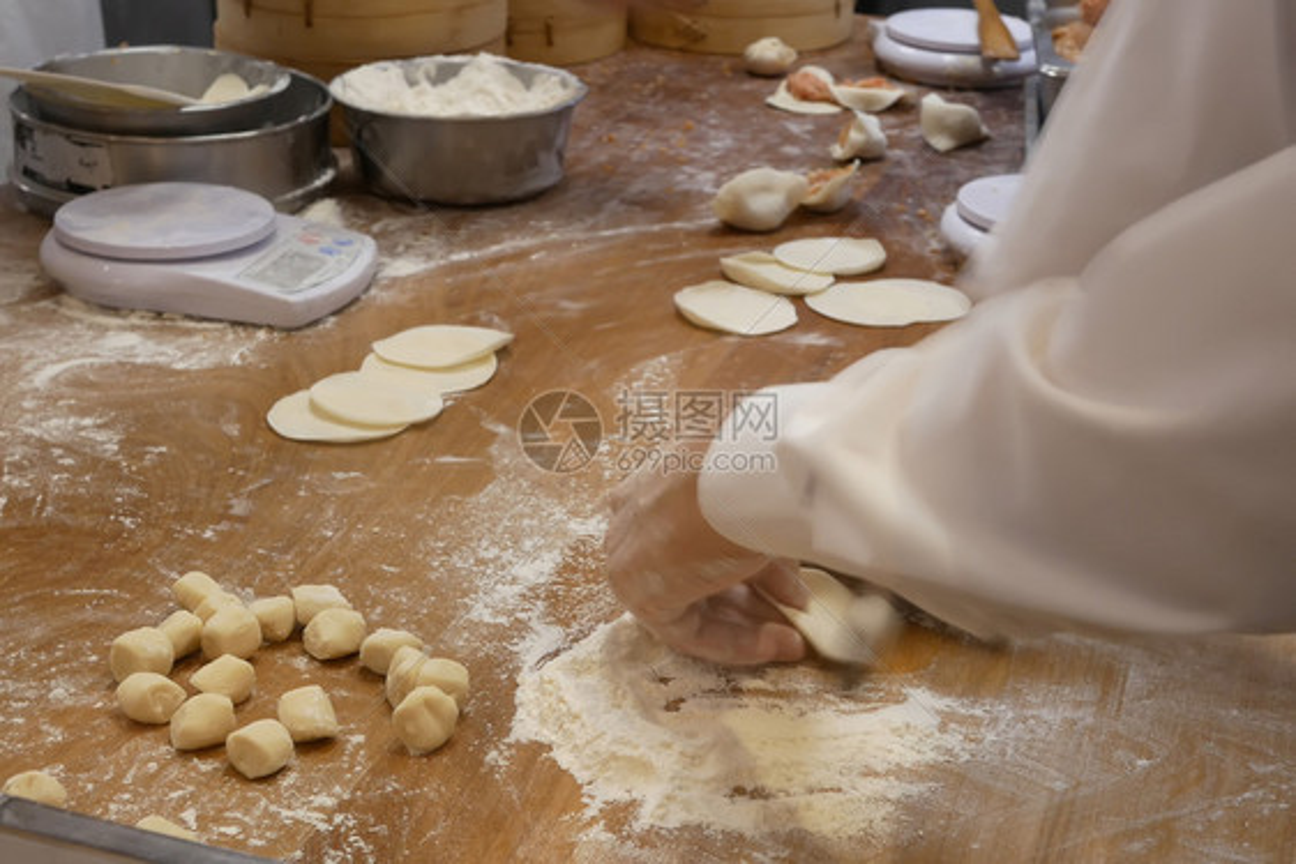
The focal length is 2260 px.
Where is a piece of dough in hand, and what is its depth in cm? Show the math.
Location: (842, 620)
Opposite edges: (766, 595), (888, 641)
Span in pixels = sqrt((888 - 766)^2 + (641 - 595)^2) = 130 px
Real span: about 7.0 cm
Depth = focal length * real span / span in pixels = 2260 * 7.0 / 130 = 121.7 cm
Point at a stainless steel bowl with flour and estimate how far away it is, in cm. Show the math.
Location: (460, 127)
Opposite edges: (347, 125), (570, 127)
Span in pixels = sqrt((570 - 347)^2 + (127 - 125)^2) = 223 px
Real span: about 16.8 cm
Depth = focal length * real span / span in pixels = 2260 * 16.8 / 223 = 170.3 cm
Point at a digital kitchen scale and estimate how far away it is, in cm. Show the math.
Location: (204, 254)
Opposite edges: (44, 238), (372, 273)
Span in pixels = sqrt((372 - 44)^2 + (273 - 238)^2) = 330 px
Real span: about 22.2 cm
Depth = focal length * real span / span in pixels = 2260 * 22.2 / 330 = 152.0 cm
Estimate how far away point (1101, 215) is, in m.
1.021
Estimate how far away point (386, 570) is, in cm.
125.9
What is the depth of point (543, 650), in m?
1.207
